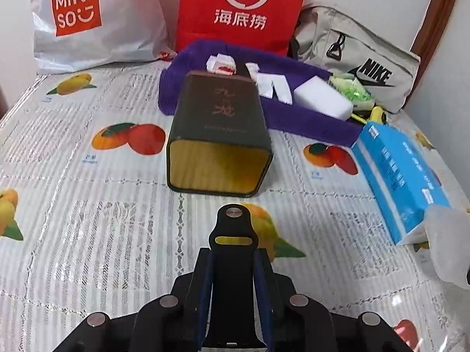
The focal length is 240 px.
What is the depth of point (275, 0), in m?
0.324
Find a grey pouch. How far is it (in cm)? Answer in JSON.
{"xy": [356, 56], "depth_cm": 38.8}
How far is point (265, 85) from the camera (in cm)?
31.6
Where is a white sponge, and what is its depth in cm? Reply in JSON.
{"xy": [321, 97], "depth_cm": 30.9}
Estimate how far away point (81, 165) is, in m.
0.203
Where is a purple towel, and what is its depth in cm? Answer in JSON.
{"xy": [314, 119], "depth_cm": 28.3}
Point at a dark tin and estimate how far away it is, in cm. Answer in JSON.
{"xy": [220, 134], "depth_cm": 17.1}
